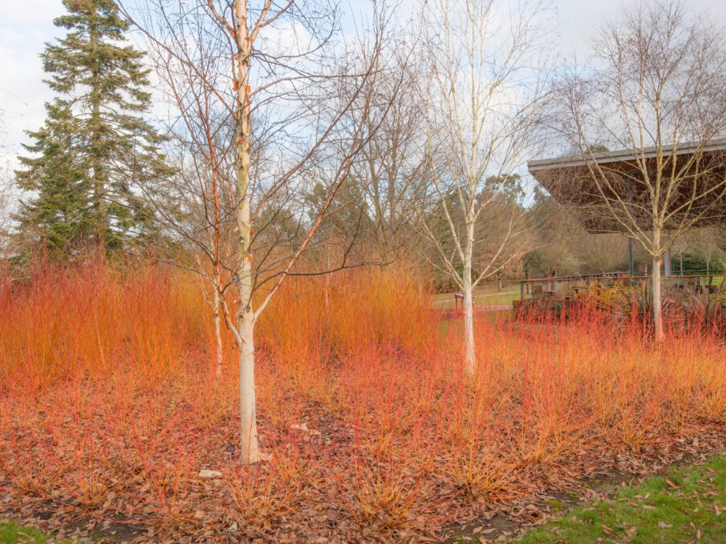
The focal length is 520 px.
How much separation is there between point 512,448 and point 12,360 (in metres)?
6.67

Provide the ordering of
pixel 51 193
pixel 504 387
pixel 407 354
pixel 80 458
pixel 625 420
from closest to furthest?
pixel 80 458 < pixel 625 420 < pixel 504 387 < pixel 407 354 < pixel 51 193

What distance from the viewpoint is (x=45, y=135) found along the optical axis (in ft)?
51.0

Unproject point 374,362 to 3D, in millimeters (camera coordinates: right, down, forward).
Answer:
(128, 972, 5621)

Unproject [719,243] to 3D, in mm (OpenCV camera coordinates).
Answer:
(16836, -1354, 24955)

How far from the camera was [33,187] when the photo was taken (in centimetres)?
1031

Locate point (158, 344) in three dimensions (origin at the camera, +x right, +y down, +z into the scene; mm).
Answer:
(-3090, 1099, 7828)

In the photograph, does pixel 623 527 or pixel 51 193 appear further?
pixel 51 193

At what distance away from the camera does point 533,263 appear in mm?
30777

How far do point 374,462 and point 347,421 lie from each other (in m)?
1.27

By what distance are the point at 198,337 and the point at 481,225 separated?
31.9ft

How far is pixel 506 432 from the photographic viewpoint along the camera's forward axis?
5.32m

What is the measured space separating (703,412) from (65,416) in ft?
23.8

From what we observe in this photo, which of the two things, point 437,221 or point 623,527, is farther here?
point 437,221

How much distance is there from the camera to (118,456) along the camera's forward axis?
15.3 feet

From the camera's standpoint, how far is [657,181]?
927cm

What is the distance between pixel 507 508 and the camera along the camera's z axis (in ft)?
12.9

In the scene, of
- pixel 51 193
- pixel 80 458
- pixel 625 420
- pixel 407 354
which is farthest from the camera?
pixel 51 193

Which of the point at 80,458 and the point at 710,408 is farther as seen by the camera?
the point at 710,408

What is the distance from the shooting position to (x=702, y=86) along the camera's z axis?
28.7ft

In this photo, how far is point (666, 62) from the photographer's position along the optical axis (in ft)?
29.0

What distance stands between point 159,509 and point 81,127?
14.1 m

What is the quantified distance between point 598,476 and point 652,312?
24.8ft
